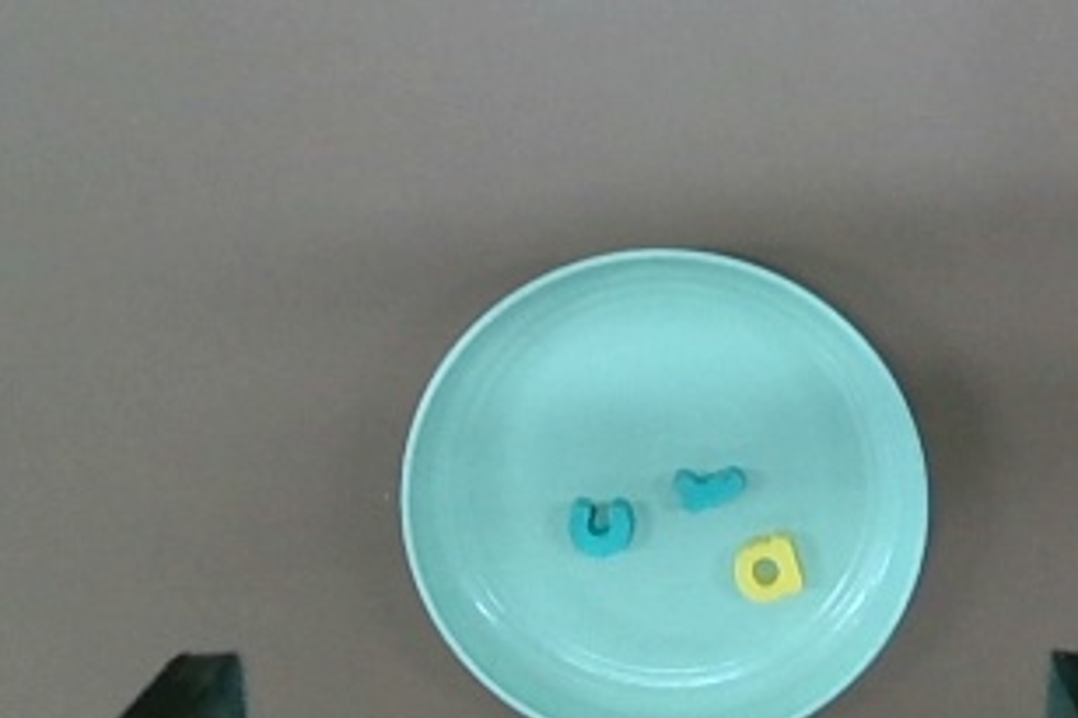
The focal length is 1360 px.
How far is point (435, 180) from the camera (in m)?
0.521
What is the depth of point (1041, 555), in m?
0.534
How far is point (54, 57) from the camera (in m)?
0.517
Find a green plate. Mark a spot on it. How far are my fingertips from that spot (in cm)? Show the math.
Where the fingertips would meet: at (650, 682), depth ≈ 16.4 cm
Green plate: at (621, 373), depth ≈ 52.5 cm
Forward = object depth - fingertip depth = 52.5 - 16.4 = 36.1 cm
Right of the fingertips ≈ -3.4 cm
Down from the fingertips ≈ 1.6 cm
Straight-line distance = √(forward² + right² + down²) = √(36.1² + (-3.4)² + 1.6²) = 36.3 cm
